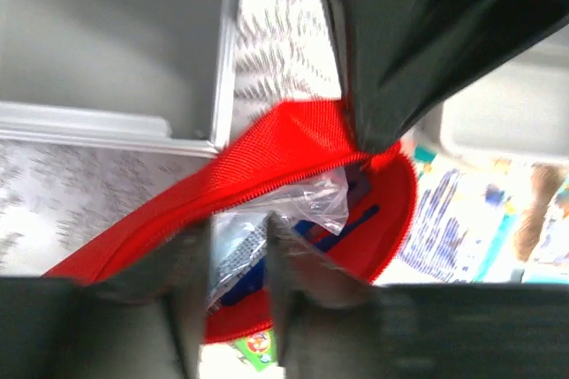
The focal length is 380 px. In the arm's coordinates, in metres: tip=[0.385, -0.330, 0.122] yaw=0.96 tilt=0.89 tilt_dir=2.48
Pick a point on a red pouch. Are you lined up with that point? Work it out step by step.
Red pouch: at (296, 144)
Going straight down, the gripper lands at: (236, 218)
Error right in the picture ~ 0.022 m
Error up in the picture ~ 0.029 m
Picture right, in the arm's axes = (cos(yaw), sin(yaw)) = (cos(0.96), sin(0.96)) = (0.574, 0.819)
Picture up, in the arm's axes = (-sin(yaw), cos(yaw)) = (-0.819, 0.574)
Move = error right * picture right + error up * picture up = 0.022 * (0.574, 0.819) + 0.029 * (-0.819, 0.574) = (-0.011, 0.035) m
Target = tip + move = (0.385, -0.330) + (-0.011, 0.035) = (0.374, -0.295) m
Length of the move = sqrt((-0.011)**2 + 0.035**2) = 0.037 m
Lined up (within 0.02 m)? 0.037 >= 0.02, so no
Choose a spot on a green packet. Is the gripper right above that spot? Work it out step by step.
Green packet: at (257, 347)
Going straight down, the gripper lands at: (236, 218)
Error right in the picture ~ 0.019 m
Error up in the picture ~ -0.097 m
Picture right, in the arm's axes = (cos(yaw), sin(yaw)) = (cos(0.96), sin(0.96)) = (0.574, 0.819)
Picture up, in the arm's axes = (-sin(yaw), cos(yaw)) = (-0.819, 0.574)
Move = error right * picture right + error up * picture up = 0.019 * (0.574, 0.819) + (-0.097) * (-0.819, 0.574) = (0.090, -0.040) m
Target = tip + move = (0.385, -0.330) + (0.090, -0.040) = (0.475, -0.370) m
Length of the move = sqrt(0.090**2 + (-0.040)**2) = 0.098 m
Lined up (within 0.02 m)? 0.098 >= 0.02, so no
